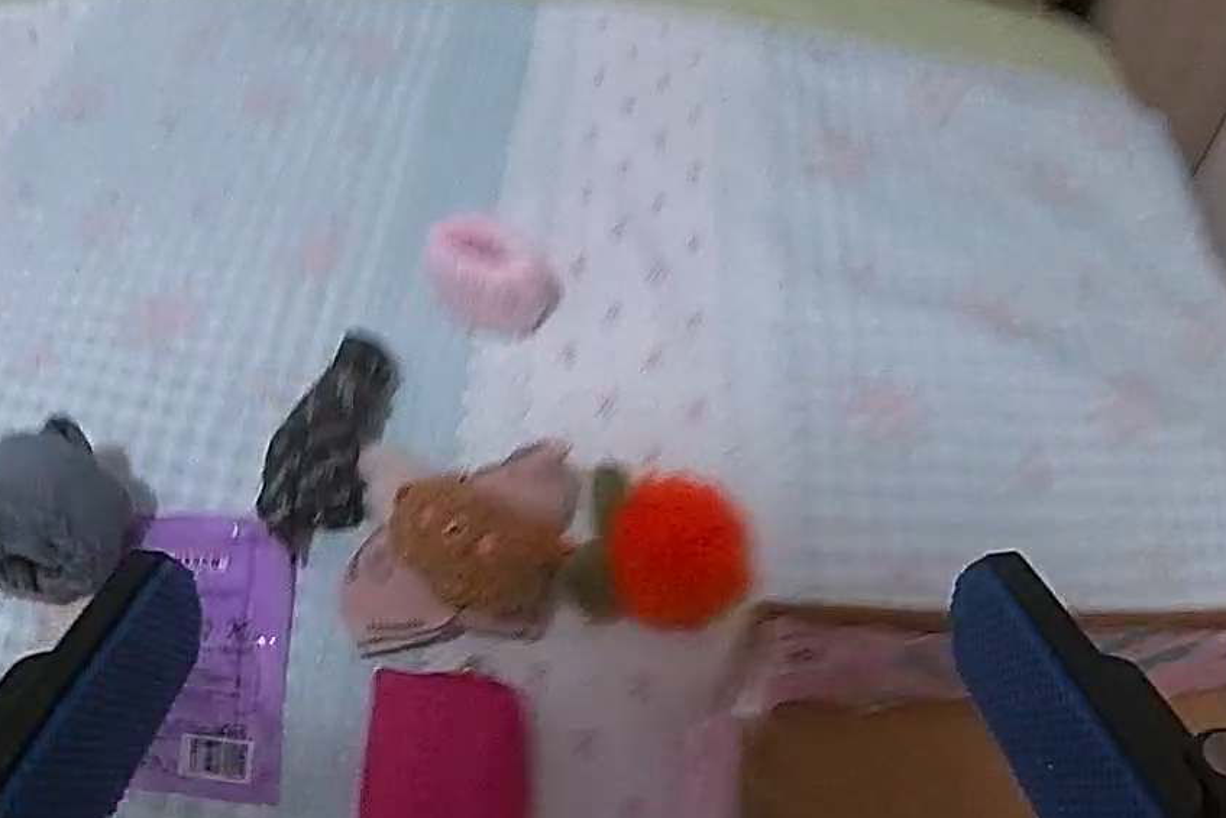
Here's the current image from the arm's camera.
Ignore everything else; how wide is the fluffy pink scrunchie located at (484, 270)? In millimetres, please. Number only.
83
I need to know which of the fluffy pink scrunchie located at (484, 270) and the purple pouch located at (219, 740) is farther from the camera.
fluffy pink scrunchie
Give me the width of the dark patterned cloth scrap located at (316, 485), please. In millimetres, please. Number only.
48
